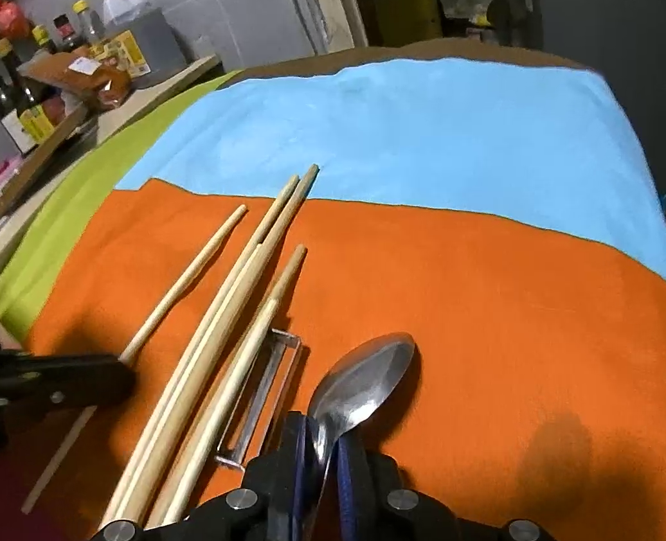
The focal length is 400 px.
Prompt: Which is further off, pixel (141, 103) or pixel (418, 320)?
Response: pixel (141, 103)

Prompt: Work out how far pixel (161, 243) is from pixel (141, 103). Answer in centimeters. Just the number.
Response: 45.8

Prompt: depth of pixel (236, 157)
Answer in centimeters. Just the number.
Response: 24.2

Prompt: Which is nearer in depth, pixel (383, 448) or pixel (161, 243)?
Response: pixel (383, 448)

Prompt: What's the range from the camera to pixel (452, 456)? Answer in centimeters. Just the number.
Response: 10.1

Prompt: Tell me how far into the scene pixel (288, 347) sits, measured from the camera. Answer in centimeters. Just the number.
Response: 14.1

